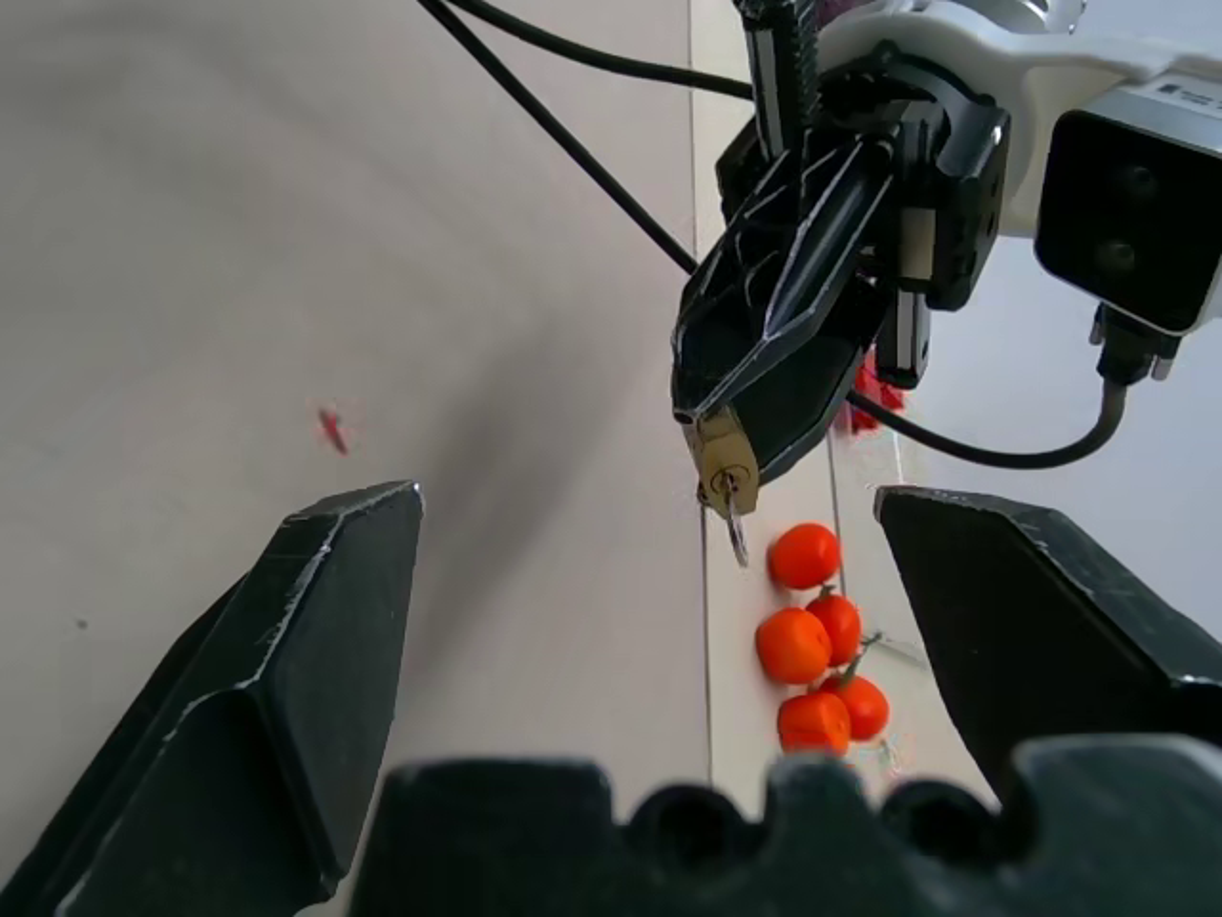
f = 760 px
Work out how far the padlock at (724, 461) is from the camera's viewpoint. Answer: 13 cm
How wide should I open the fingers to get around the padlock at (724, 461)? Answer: 1 cm
